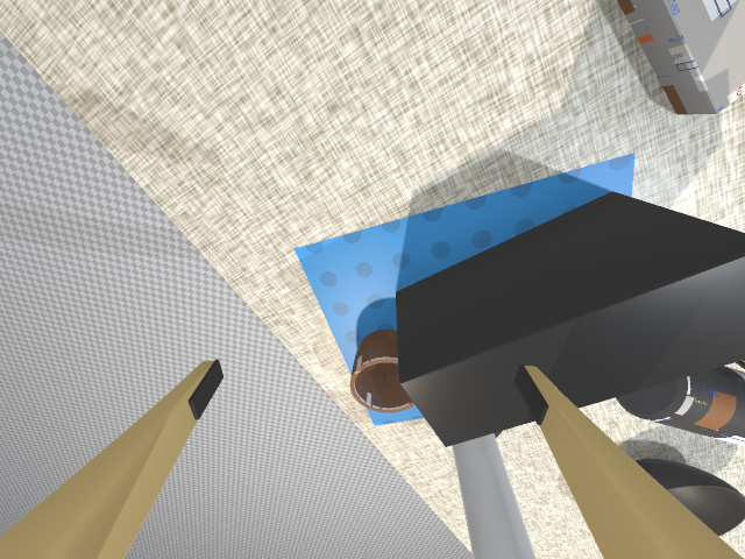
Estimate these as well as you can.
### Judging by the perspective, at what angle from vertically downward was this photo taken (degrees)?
about 28 deg

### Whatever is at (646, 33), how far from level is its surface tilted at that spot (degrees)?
about 90 deg

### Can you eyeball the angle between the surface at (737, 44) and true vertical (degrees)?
about 90 deg

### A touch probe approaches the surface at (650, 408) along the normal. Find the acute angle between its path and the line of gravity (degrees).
about 89 deg

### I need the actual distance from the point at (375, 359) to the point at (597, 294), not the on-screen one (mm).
about 186 millimeters

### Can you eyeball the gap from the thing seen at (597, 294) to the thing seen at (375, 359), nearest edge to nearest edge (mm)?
about 9 millimeters

